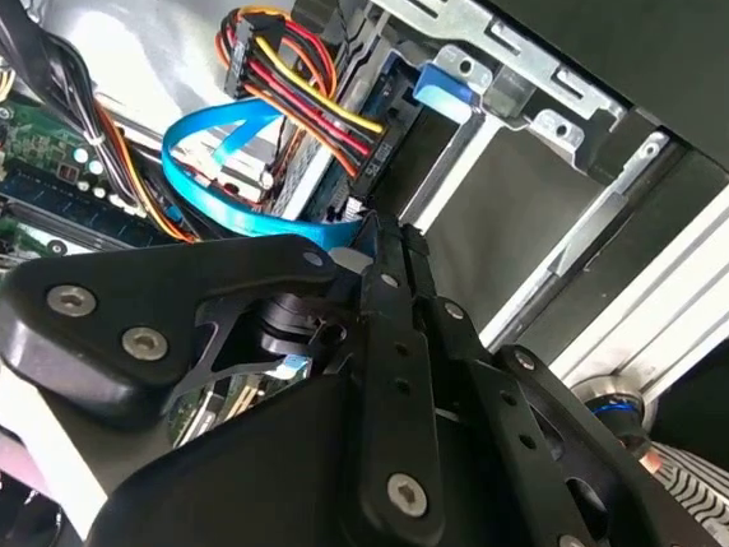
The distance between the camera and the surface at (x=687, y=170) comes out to 0.14 m.
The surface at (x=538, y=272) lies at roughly 0.17 m from the camera.
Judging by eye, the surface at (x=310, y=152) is 0.18 m from the camera.
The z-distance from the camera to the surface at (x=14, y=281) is 0.07 m.
